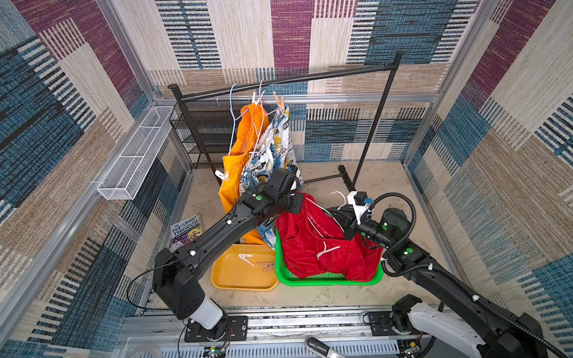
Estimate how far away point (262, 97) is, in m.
0.787
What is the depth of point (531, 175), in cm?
61.5
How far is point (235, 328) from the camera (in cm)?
74.5
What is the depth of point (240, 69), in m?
0.871
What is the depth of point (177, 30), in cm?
76.3
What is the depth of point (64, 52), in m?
0.578
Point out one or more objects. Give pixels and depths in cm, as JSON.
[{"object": "black wire shoe shelf", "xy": [209, 116], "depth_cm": 104.3}, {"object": "white wire mesh basket", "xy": [124, 178], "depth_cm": 72.1}, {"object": "aluminium base rail", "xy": [275, 335], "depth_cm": 74.0}, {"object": "black clothes rack", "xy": [182, 95], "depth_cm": 58.7}, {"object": "blue wire hanger", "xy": [235, 119], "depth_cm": 65.4}]
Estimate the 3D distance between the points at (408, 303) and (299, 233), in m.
0.387
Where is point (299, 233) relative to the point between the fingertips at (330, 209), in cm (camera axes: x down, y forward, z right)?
9.3, 7.8, -9.6
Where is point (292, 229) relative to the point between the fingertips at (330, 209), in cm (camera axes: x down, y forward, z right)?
8.0, 7.9, -12.2
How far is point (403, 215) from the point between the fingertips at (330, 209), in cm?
22.0
